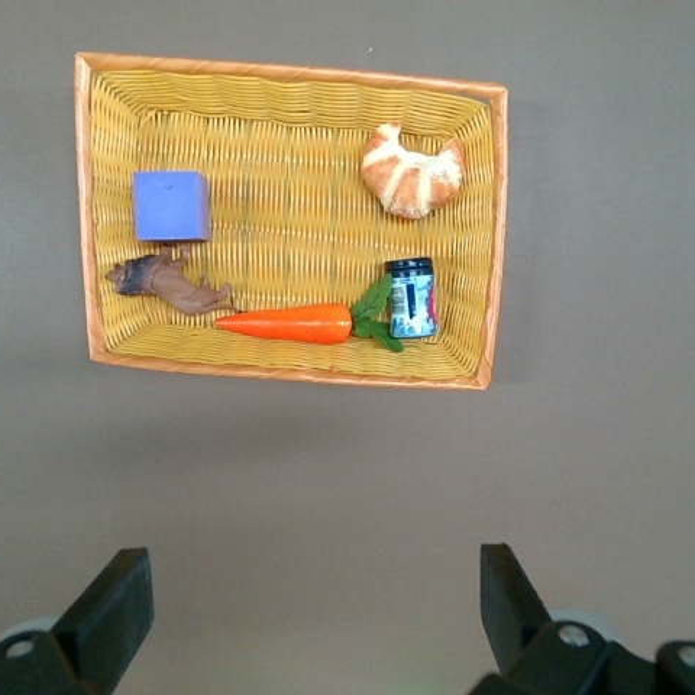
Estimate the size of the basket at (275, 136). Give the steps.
True size ≈ 39.6 cm
Edges: (80, 208), (504, 238)
Apparent size = √((504 − 80)² + (238 − 208)²) = 425 px
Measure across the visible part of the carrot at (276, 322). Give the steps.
True size ≈ 14.1 cm
Edges: (216, 322), (352, 322)
Apparent size = 352 − 216 = 136 px
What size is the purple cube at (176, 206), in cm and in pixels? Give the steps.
True size ≈ 6.8 cm
Edges: (133, 206), (209, 206)
Apparent size = 209 − 133 = 76 px
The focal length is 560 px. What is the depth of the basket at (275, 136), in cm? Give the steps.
Distance = focal length × true size ÷ apparent size = 560 × 39.6 ÷ 425 = 52.2 cm
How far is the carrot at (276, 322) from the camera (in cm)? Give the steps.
Distance = focal length × true size ÷ apparent size = 560 × 14.1 ÷ 136 = 58.1 cm
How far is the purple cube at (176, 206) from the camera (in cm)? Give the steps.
Distance = focal length × true size ÷ apparent size = 560 × 6.8 ÷ 76 = 50.1 cm
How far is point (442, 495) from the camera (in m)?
0.628
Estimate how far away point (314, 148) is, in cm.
57.3
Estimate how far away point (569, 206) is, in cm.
58.4
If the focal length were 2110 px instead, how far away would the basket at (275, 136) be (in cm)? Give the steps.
Distance = focal length × true size ÷ apparent size = 2110 × 39.6 ÷ 425 = 196.6 cm
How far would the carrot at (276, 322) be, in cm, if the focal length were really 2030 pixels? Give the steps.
Distance = focal length × true size ÷ apparent size = 2030 × 14.1 ÷ 136 = 210.5 cm
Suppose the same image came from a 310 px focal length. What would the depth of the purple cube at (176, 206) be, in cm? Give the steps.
Distance = focal length × true size ÷ apparent size = 310 × 6.8 ÷ 76 = 27.7 cm
